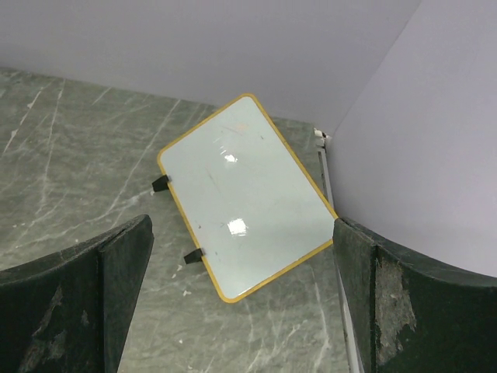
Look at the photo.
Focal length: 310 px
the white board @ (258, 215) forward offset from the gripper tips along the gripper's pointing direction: 0.18m
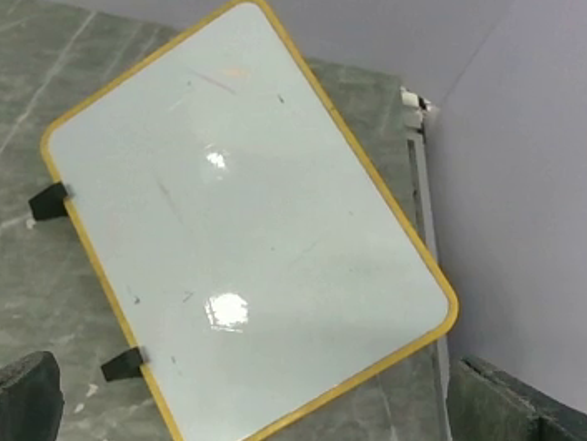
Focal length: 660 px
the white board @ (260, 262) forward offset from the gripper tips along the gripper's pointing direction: 0.22m
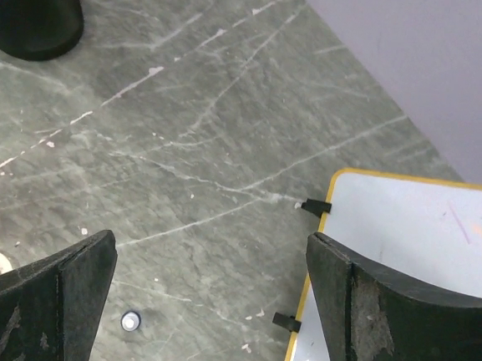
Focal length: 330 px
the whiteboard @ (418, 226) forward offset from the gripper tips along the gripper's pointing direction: 0.13m
